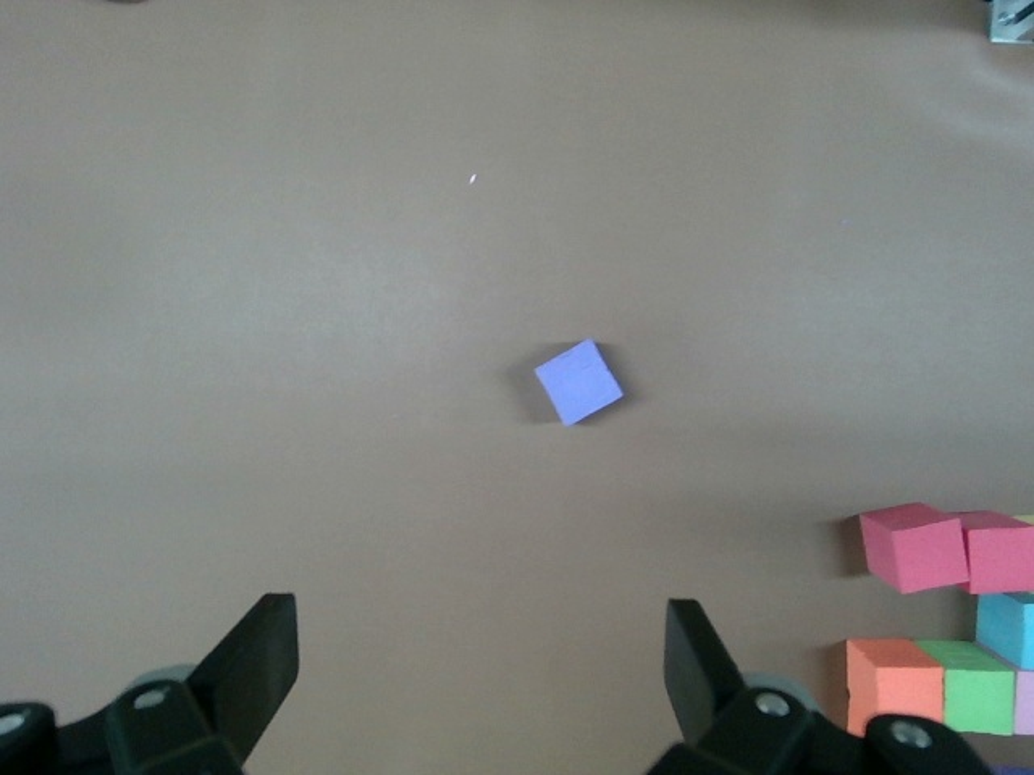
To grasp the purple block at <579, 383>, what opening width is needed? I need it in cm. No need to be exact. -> 6cm
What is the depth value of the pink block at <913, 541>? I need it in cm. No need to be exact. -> 56cm
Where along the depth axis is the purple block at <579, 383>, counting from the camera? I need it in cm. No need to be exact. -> 57cm
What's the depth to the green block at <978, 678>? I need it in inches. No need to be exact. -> 22in
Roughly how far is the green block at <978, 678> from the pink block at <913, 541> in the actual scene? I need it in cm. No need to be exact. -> 14cm
